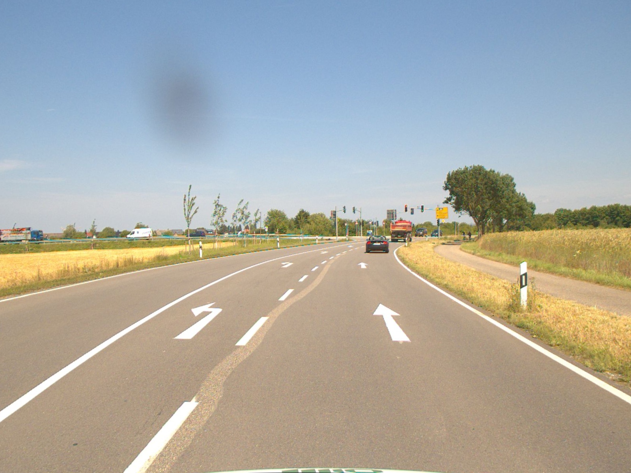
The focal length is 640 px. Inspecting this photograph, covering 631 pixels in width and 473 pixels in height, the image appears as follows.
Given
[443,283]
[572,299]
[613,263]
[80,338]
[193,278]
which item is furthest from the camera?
[613,263]

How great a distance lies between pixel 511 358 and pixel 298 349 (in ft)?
8.61

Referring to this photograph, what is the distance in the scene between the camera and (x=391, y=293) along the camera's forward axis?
52.5 feet

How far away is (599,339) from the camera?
28.5ft

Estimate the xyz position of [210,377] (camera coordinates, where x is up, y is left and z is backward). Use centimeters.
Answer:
(-140, 109, -658)

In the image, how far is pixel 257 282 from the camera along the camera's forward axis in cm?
1916

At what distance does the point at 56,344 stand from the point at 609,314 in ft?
29.5

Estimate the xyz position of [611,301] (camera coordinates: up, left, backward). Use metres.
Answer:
(-1.41, -6.73, -14.71)

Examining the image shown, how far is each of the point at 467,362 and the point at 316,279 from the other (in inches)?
498

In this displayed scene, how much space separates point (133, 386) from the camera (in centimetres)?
615

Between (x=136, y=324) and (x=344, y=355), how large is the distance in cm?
419

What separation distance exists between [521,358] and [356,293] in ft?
27.6

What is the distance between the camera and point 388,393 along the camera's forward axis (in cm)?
602

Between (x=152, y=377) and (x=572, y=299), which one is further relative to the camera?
(x=572, y=299)

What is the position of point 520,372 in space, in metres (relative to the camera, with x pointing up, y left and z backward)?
(-1.42, -2.24, -7.04)

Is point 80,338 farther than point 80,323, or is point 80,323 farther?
point 80,323

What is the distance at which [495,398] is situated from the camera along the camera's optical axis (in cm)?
594

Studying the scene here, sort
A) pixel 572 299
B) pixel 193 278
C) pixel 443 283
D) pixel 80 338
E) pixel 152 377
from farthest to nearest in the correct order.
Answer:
1. pixel 193 278
2. pixel 443 283
3. pixel 572 299
4. pixel 80 338
5. pixel 152 377

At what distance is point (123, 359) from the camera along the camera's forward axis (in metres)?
7.46

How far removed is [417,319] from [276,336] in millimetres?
3104

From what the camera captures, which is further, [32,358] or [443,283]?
[443,283]

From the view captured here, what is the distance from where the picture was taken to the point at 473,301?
46.8 ft

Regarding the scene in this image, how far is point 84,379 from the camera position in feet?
21.2
